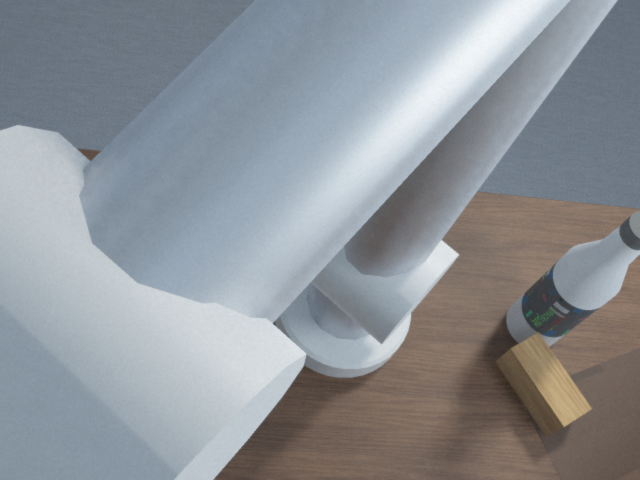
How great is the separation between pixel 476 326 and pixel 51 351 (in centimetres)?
72.1

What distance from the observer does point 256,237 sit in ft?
0.82

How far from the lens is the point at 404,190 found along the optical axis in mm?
598

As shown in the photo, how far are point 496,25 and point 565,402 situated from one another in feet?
2.07

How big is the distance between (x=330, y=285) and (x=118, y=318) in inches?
19.62

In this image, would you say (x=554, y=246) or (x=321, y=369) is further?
(x=554, y=246)

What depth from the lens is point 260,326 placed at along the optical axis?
0.851ft

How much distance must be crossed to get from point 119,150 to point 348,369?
1.911ft

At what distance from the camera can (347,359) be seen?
2.670 ft

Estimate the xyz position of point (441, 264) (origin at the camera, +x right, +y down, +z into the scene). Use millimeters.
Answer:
(103, 21, 704)

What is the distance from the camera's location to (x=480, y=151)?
0.55 metres

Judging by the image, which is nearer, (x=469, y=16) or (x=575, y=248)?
(x=469, y=16)

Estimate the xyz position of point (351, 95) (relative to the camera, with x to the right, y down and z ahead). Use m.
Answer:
(0.010, -0.045, 0.257)

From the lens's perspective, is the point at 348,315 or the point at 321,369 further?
the point at 321,369

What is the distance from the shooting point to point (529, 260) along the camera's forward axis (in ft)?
3.12

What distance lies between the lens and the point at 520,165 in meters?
2.05

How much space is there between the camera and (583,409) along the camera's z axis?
0.83 metres
